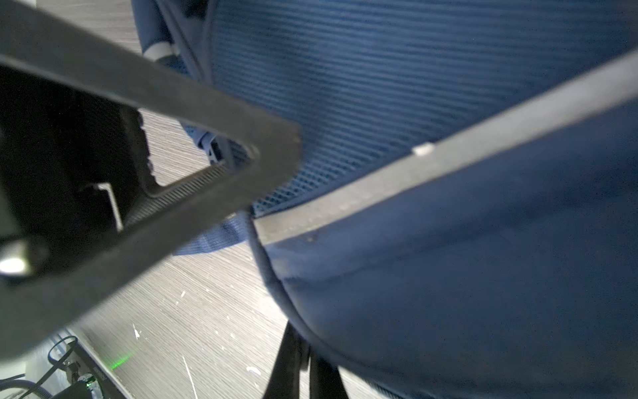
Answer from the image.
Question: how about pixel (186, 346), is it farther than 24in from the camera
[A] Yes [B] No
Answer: [B] No

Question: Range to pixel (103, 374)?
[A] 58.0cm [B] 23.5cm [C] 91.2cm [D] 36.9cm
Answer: [D] 36.9cm

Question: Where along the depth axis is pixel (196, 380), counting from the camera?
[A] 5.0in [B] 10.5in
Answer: [B] 10.5in

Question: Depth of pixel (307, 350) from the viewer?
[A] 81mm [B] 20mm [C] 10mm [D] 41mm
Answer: [A] 81mm

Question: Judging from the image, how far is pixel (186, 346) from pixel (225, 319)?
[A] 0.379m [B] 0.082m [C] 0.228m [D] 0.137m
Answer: [B] 0.082m

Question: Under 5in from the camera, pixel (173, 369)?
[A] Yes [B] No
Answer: [B] No

